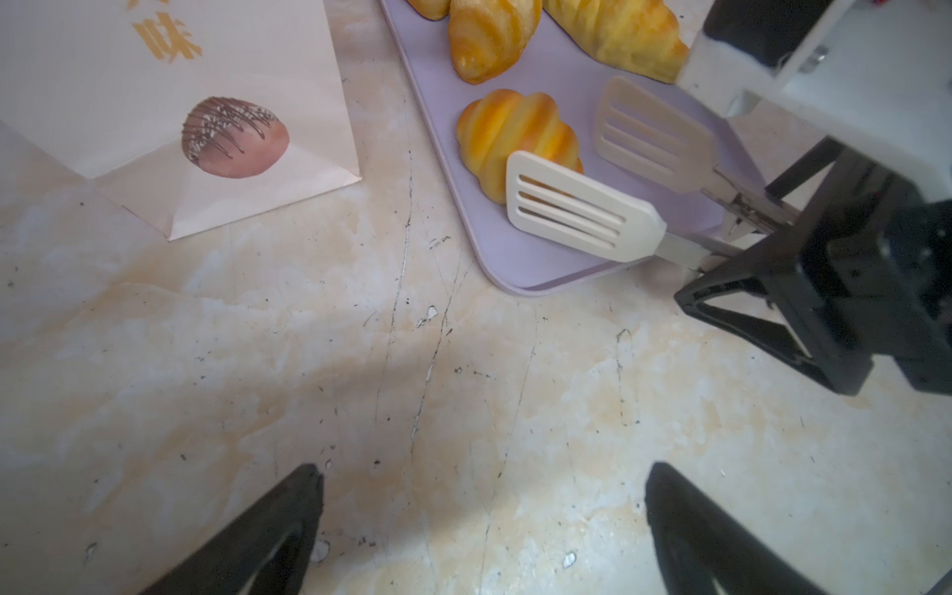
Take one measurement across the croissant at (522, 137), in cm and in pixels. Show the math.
Physical span ~ 6.5 cm
Edge pixels: (463, 161), (562, 122)
Span in the image = sqrt((562 - 463)**2 + (161 - 122)**2) = 106 px
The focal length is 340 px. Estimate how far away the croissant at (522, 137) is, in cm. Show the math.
Distance = focal length * physical span / span in the image = 340 * 6.5 / 106 = 20.8 cm
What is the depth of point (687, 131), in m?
0.203
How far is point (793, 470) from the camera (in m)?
0.218
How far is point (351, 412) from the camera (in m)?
0.172
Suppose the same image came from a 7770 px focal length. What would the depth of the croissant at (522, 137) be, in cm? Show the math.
Distance = focal length * physical span / span in the image = 7770 * 6.5 / 106 = 476.5 cm
